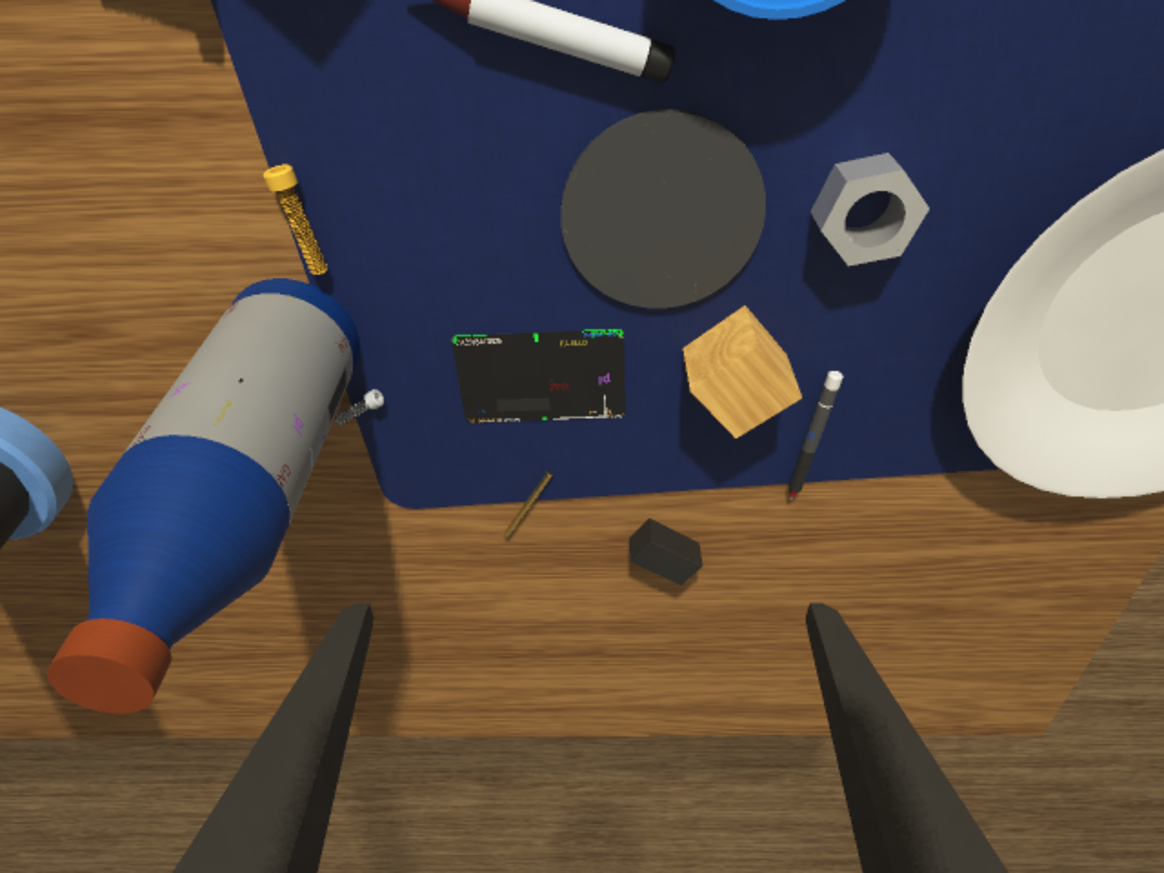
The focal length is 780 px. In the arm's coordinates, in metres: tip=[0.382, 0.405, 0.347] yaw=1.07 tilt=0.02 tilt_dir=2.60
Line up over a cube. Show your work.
Cube: pixel (741, 373)
Going straight down, the gripper lands at: (587, 86)
Offset right in the image ≈ 0.070 m
Offset up in the image ≈ -0.115 m
Image right, in the arm's axes = (cos(yaw), sin(yaw)) = (cos(1.07), sin(1.07)) = (0.480, 0.877)
Image up, in the arm's axes = (-sin(yaw), cos(yaw)) = (-0.877, 0.480)
Move = offset right × image right + offset up × image up = 0.070 × (0.480, 0.877) + (-0.115) × (-0.877, 0.480) = (0.134, 0.006) m
New position = tip + move = (0.382, 0.405) + (0.134, 0.006) = (0.516, 0.411) m
Distance to move = √(0.134² + 0.006²) = 0.134 m
Lined up already (within 0.02 m)? 0.134 ≥ 0.02, so no
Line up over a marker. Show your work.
Marker: pixel (570, 35)
Going straight down, the gripper lands at: (587, 86)
Offset right in the image ≈ -0.007 m
Offset up in the image ≈ 0.021 m
Image right, in the arm's axes = (cos(yaw), sin(yaw)) = (cos(1.07), sin(1.07)) = (0.480, 0.877)
Image up, in the arm's axes = (-sin(yaw), cos(yaw)) = (-0.877, 0.480)
Move = offset right × image right + offset up × image up = -0.007 × (0.480, 0.877) + 0.021 × (-0.877, 0.480) = (-0.022, 0.004) m
New position = tip + move = (0.382, 0.405) + (-0.022, 0.004) = (0.360, 0.409) m
Distance to move = √((-0.022)² + 0.004²) = 0.022 m
Lined up already (within 0.02 m)? 0.022 ≥ 0.02, so no
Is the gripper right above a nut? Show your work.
Nut: pixel (881, 230)
Going straight down, the gripper lands at: (587, 86)
Offset right in the image ≈ 0.128 m
Offset up in the image ≈ -0.059 m
Image right, in the arm's axes = (cos(yaw), sin(yaw)) = (cos(1.07), sin(1.07)) = (0.480, 0.877)
Image up, in the arm's axes = (-sin(yaw), cos(yaw)) = (-0.877, 0.480)
Move = offset right × image right + offset up × image up = 0.128 × (0.480, 0.877) + (-0.059) × (-0.877, 0.480) = (0.113, 0.084) m
New position = tip + move = (0.382, 0.405) + (0.113, 0.084) = (0.495, 0.489) m
Distance to move = √(0.113² + 0.084²) = 0.141 m
Lined up (within 0.02 m)? 0.141 ≥ 0.02, so no
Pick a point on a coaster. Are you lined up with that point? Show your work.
Coaster: pixel (662, 208)
Going straight down, the gripper lands at: (587, 86)
Offset right in the image ≈ 0.032 m
Offset up in the image ≈ -0.050 m
Image right, in the arm's axes = (cos(yaw), sin(yaw)) = (cos(1.07), sin(1.07)) = (0.480, 0.877)
Image up, in the arm's axes = (-sin(yaw), cos(yaw)) = (-0.877, 0.480)
Move = offset right × image right + offset up × image up = 0.032 × (0.480, 0.877) + (-0.050) × (-0.877, 0.480) = (0.059, 0.004) m
New position = tip + move = (0.382, 0.405) + (0.059, 0.004) = (0.441, 0.409) m
Distance to move = √(0.059² + 0.004²) = 0.059 m
Lined up (within 0.02 m)? 0.059 ≥ 0.02, so no
